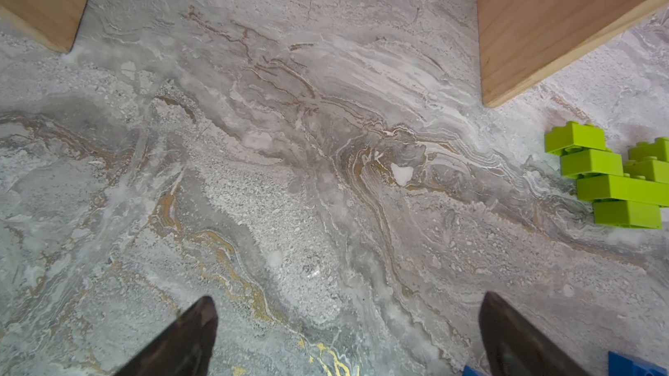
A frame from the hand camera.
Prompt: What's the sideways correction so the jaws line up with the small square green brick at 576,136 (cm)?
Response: Right: 20.3 centimetres

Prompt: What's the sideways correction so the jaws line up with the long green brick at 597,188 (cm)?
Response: Right: 22.7 centimetres

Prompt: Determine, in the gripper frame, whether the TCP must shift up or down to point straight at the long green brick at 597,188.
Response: Down

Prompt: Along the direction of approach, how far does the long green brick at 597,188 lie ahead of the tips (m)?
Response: 0.148 metres

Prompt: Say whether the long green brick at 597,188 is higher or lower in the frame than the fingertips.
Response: Higher

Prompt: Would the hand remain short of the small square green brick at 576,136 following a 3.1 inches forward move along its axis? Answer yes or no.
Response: Yes

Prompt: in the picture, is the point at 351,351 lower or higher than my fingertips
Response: Lower

